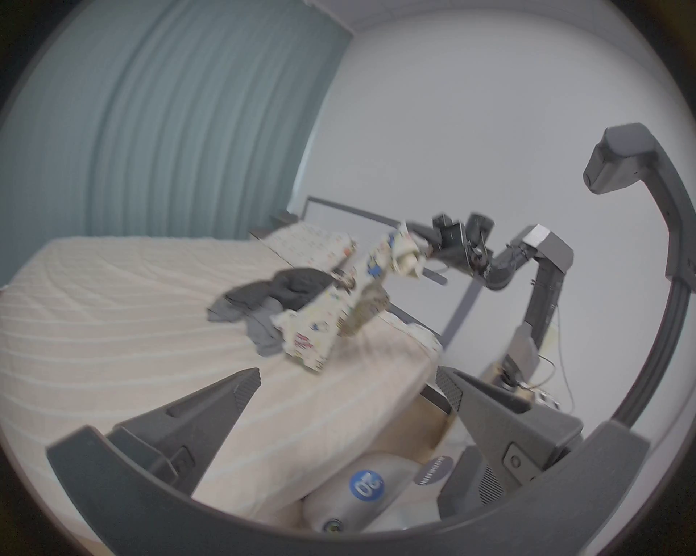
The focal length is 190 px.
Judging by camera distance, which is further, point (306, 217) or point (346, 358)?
point (306, 217)

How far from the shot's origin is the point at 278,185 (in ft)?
5.52

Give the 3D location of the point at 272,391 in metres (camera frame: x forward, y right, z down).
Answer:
(0.386, -0.175, 0.270)

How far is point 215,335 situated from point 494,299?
3.533 ft

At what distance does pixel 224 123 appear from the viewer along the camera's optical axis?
104.4 cm

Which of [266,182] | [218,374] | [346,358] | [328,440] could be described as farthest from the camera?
[266,182]

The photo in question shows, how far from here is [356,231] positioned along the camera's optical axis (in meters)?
1.18

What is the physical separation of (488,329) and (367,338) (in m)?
0.57

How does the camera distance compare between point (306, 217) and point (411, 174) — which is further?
point (306, 217)

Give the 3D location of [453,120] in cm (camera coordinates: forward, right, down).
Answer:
(74.4, 58.2, -85.6)

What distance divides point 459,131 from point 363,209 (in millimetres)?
732

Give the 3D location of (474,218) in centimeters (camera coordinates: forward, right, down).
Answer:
(32.4, 25.9, -11.8)

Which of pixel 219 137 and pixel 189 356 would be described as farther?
pixel 219 137

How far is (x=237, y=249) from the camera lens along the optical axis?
3.687 feet

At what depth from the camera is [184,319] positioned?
0.46 m

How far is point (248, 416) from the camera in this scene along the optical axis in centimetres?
30.9

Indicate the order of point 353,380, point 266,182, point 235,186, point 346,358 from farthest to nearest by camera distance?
point 266,182, point 235,186, point 346,358, point 353,380

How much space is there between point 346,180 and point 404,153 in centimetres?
46.9

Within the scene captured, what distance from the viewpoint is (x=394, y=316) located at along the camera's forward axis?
922 mm

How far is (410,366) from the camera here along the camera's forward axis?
24.62 inches

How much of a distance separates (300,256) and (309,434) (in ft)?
3.10

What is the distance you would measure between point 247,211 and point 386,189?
1290mm

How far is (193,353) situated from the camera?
38.0cm
